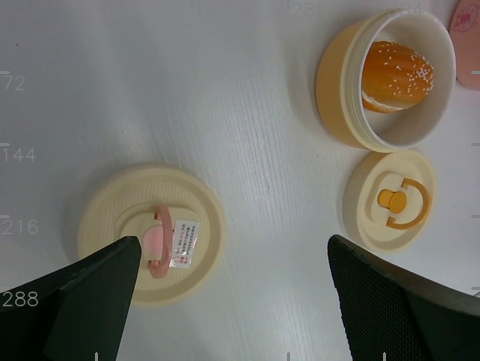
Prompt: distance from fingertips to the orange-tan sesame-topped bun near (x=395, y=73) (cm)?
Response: 20.7 centimetres

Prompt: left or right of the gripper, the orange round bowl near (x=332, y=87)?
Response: right

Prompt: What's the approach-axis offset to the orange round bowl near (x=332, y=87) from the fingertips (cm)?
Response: 16.6 centimetres

